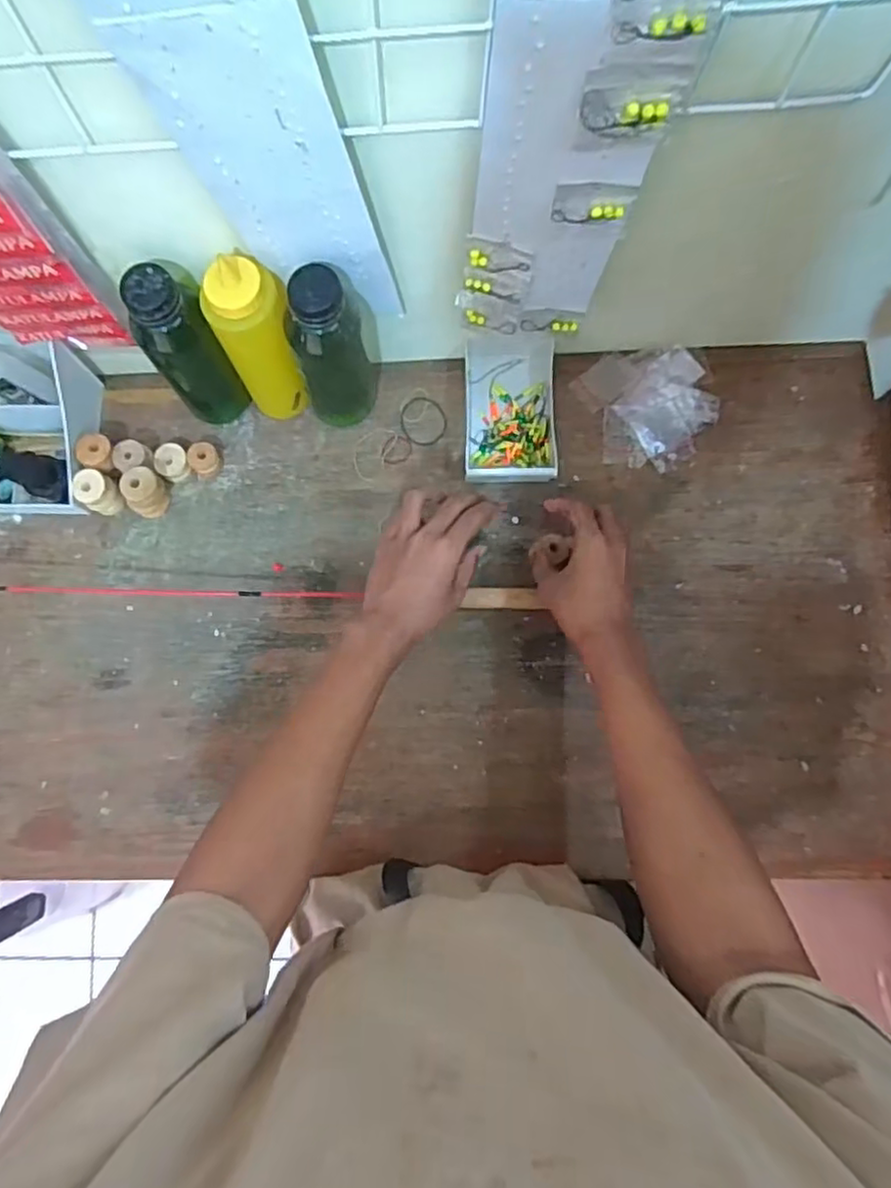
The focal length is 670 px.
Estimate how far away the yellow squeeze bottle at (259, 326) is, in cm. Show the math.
Opposite edges: (217, 255), (301, 413)
True size ≈ 15.4 cm
Apparent size = √((301 − 217)² + (413 − 255)²) = 179 px
Depth = focal length × true size / apparent size = 670 × 15.4 / 179 = 57.6 cm
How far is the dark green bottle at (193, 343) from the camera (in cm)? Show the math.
Opposite edges: (142, 261), (219, 425)
True size ≈ 15.9 cm
Apparent size = √((219 − 142)² + (425 − 261)²) = 181 px
Depth = focal length × true size / apparent size = 670 × 15.9 / 181 = 58.9 cm
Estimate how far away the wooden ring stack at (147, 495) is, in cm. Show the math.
Opposite edges: (144, 465), (144, 518)
True size ≈ 5.0 cm
Apparent size = 518 − 465 = 53 px
Depth = focal length × true size / apparent size = 670 × 5.0 / 53 = 63.2 cm
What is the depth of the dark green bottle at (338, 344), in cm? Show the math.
Opposite edges: (315, 261), (353, 426)
True size ≈ 14.5 cm
Apparent size = √((353 − 315)² + (426 − 261)²) = 169 px
Depth = focal length × true size / apparent size = 670 × 14.5 / 169 = 57.5 cm
